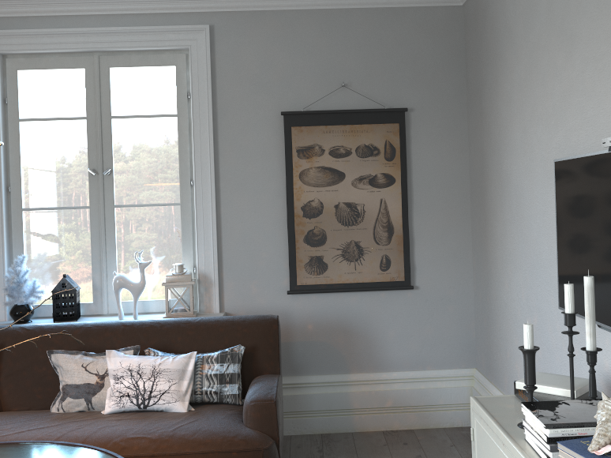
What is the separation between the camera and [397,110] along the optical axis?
432cm

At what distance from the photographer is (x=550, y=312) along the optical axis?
3033 mm

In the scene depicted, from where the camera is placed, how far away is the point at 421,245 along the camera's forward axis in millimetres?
4404

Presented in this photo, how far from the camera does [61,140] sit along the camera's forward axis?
442cm

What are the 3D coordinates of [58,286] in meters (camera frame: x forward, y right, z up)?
(4.25, -1.48, -0.34)

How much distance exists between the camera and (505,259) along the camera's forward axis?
3.68 metres

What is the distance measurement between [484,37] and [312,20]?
3.57ft

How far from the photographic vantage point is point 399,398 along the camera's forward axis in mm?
4392

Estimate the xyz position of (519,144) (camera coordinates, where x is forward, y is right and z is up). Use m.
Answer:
(3.35, 1.04, 0.41)

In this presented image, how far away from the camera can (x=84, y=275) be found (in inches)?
175

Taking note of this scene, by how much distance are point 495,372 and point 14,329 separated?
2.66 metres

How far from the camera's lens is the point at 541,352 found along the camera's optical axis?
3.18 meters

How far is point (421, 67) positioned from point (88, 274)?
246 centimetres

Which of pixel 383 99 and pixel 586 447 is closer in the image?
pixel 586 447

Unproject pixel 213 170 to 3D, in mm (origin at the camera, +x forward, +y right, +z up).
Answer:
(4343, -568, 360)

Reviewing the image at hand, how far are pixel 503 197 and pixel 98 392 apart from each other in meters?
2.30

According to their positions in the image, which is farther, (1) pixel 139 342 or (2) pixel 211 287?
(2) pixel 211 287

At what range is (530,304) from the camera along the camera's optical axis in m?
3.30

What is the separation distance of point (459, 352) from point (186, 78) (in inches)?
95.9

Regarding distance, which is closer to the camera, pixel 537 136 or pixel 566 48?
pixel 566 48

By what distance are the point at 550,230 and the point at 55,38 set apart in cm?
315

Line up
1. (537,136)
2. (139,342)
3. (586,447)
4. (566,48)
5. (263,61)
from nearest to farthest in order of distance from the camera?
(586,447) → (566,48) → (537,136) → (139,342) → (263,61)

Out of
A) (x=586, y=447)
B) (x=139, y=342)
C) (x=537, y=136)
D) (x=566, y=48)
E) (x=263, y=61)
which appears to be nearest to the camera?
(x=586, y=447)
